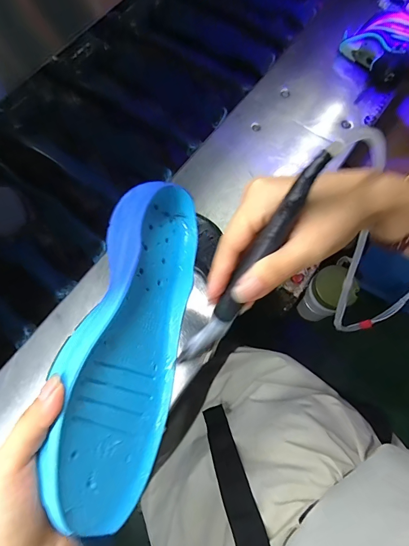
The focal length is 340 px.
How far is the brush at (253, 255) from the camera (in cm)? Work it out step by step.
Edges: (332, 144), (191, 360)
Physical span across the view: about 16.5 cm
Span in pixels = sqrt((332 - 191)^2 + (360 - 144)^2) = 258 px
Distance = focal length * physical span / span in pixels = 340 * 16.5 / 258 = 21.7 cm
